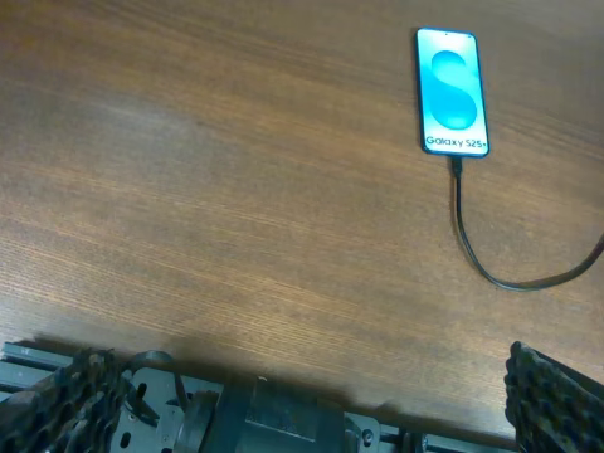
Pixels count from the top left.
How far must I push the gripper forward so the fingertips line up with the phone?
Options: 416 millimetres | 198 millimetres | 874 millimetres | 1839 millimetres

416 millimetres

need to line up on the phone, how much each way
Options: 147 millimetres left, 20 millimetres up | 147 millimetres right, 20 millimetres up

147 millimetres right, 20 millimetres up

